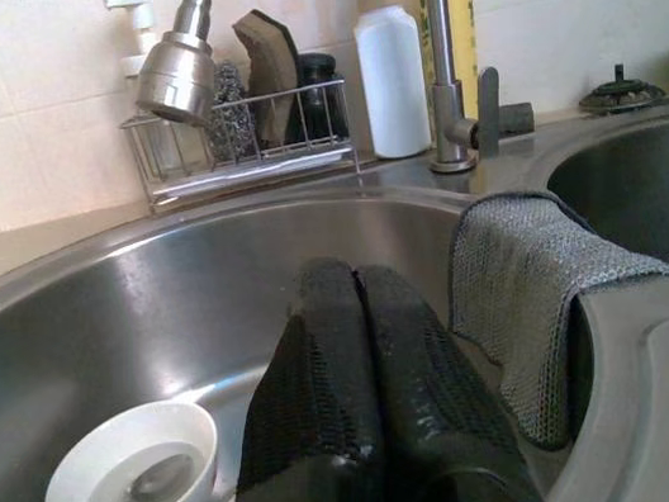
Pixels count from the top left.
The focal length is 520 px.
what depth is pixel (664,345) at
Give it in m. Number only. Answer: 0.196
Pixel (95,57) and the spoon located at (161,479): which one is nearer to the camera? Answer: spoon located at (161,479)
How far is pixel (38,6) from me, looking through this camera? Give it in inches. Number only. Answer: 17.6
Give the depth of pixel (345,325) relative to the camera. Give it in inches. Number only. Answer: 2.8
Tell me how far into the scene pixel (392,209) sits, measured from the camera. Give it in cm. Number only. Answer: 40.9
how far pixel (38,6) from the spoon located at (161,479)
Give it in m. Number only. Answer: 0.417
